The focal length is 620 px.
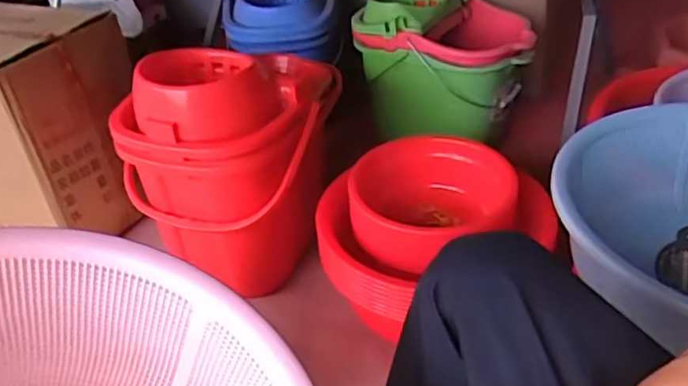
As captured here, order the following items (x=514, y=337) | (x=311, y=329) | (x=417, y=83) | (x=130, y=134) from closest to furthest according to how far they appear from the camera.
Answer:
1. (x=514, y=337)
2. (x=130, y=134)
3. (x=311, y=329)
4. (x=417, y=83)

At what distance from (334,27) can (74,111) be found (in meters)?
0.576

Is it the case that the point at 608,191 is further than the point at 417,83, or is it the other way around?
the point at 417,83

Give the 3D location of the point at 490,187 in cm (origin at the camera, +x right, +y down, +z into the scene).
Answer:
(22.8, -0.9, 98.5)

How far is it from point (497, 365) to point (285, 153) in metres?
0.533

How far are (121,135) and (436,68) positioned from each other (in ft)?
2.004

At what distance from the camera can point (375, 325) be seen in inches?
38.56

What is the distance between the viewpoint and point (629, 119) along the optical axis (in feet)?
2.781

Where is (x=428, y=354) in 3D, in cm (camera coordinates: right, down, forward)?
(6.7, 12.8, 50.0)

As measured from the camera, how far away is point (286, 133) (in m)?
0.908

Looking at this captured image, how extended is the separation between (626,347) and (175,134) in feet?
2.078

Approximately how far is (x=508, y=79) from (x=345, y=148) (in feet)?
1.281

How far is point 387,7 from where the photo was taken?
4.069 ft

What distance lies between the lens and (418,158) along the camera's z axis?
103.7 centimetres

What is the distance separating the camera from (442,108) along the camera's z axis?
4.293 feet

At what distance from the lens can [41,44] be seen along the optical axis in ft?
3.331

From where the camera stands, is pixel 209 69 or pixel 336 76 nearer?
pixel 209 69

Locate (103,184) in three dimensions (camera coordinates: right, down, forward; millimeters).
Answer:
(-451, -17, 1148)

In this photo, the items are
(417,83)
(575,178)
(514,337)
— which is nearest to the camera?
(514,337)

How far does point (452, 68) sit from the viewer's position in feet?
3.964

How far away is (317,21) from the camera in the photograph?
136.1 cm

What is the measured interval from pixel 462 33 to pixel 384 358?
74.1 cm

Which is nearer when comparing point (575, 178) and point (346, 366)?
point (575, 178)
